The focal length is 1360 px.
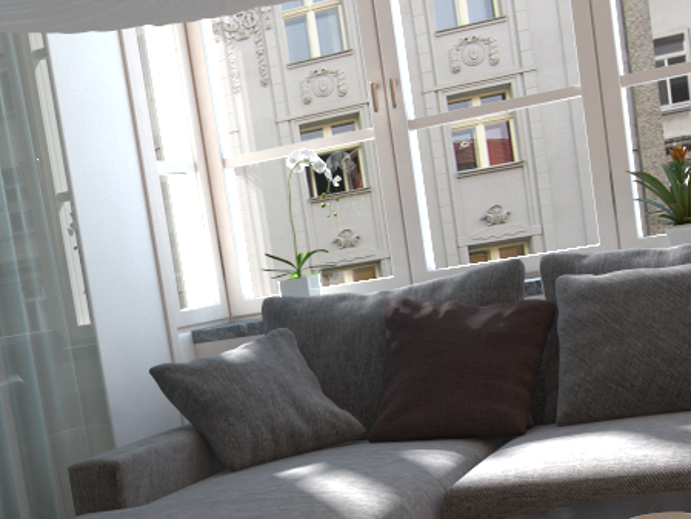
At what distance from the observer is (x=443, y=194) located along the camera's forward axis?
6298 cm

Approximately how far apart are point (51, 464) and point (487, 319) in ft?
4.18

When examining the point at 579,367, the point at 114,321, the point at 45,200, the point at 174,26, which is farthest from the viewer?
the point at 174,26

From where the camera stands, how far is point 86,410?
392 cm

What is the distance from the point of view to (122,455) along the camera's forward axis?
342 centimetres

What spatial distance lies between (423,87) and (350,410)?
5980cm

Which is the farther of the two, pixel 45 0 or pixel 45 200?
pixel 45 200

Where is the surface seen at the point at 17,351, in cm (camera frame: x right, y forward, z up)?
(-89, 364, -24)

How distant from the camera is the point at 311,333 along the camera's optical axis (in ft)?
13.5

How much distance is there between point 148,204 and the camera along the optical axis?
14.7 ft

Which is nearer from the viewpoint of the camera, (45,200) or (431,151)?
(45,200)

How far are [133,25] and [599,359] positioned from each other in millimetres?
1587

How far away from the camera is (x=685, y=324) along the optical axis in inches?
141

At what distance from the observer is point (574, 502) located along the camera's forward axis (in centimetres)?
299

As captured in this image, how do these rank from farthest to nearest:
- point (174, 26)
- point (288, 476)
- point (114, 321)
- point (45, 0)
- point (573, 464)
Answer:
point (174, 26) → point (114, 321) → point (288, 476) → point (573, 464) → point (45, 0)

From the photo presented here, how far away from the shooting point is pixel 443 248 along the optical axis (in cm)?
6303

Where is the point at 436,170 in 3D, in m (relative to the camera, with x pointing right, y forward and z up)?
(4.00, 63.10, 3.90)

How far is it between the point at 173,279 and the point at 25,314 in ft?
2.98

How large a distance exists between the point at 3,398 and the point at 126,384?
0.66m

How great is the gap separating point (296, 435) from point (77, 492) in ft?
2.22

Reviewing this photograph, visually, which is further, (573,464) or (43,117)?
(43,117)

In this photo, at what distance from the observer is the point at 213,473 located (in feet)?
12.5

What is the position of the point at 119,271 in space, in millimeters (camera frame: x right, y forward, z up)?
(-703, 4235, -35)
